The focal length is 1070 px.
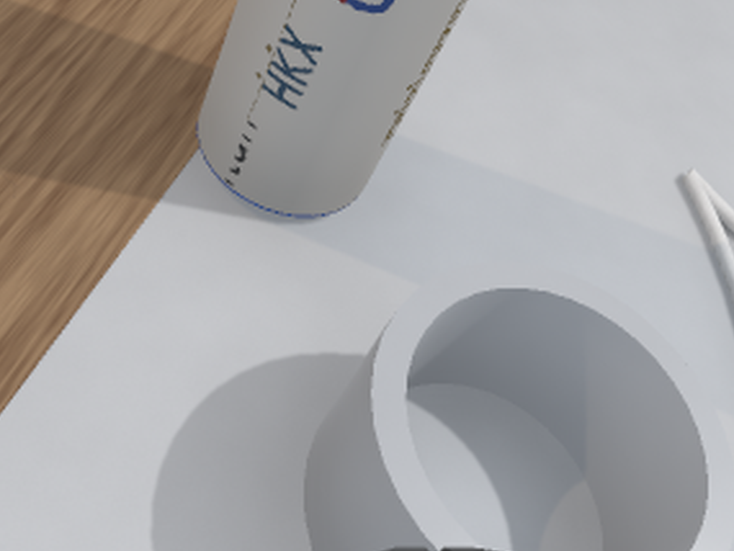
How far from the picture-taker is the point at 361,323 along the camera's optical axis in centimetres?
29.9

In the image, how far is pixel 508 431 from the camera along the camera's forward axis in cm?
29.5

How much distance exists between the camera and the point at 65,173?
292 mm

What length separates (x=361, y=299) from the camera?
0.303 m

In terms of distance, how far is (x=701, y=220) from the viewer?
14.75 inches

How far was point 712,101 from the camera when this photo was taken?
1.386 feet

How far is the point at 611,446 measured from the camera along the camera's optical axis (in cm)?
28.3

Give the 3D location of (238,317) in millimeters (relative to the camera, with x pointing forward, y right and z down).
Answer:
(285, -34, 11)

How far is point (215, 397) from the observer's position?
0.269 meters

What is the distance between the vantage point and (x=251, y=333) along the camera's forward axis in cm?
28.4
